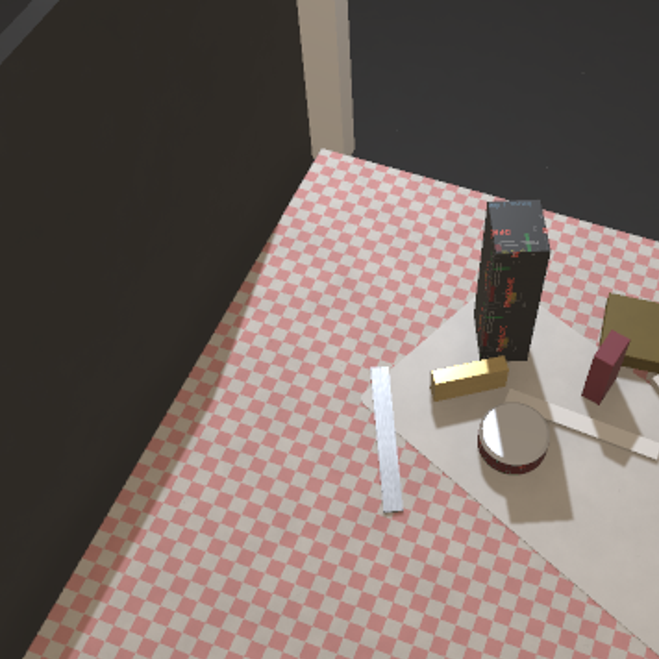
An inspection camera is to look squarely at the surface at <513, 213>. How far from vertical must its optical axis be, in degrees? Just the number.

0

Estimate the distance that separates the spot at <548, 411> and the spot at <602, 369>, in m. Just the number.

0.092

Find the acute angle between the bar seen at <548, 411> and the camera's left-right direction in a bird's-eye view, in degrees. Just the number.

26

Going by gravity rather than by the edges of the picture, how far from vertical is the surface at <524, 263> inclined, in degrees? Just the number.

0

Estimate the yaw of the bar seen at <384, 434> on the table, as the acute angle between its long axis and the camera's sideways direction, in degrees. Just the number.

87

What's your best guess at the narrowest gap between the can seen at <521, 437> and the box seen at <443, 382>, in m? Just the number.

0.039

